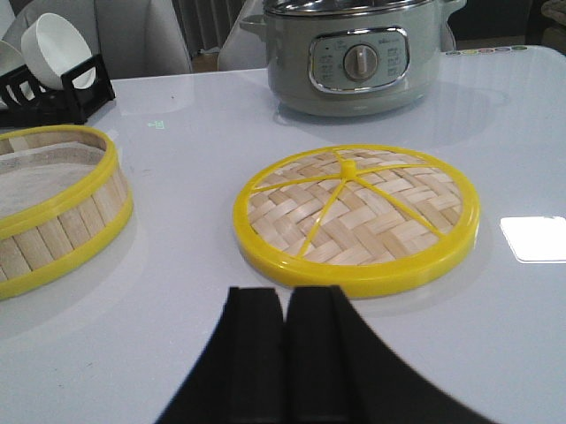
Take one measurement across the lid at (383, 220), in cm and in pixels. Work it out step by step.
Physical size ≈ 20.7 cm
Edges: (233, 220), (478, 220)
Apparent size = 478 − 233 = 245 px
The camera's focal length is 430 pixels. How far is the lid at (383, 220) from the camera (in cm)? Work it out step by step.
Distance from the camera = focal length × physical size / apparent size = 430 × 20.7 / 245 = 36.3 cm
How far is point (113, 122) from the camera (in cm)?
69.6
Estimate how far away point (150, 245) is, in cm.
41.0
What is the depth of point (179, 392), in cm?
7.5
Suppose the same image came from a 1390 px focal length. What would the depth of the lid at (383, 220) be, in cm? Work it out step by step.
Distance from the camera = focal length × physical size / apparent size = 1390 × 20.7 / 245 = 117.4 cm
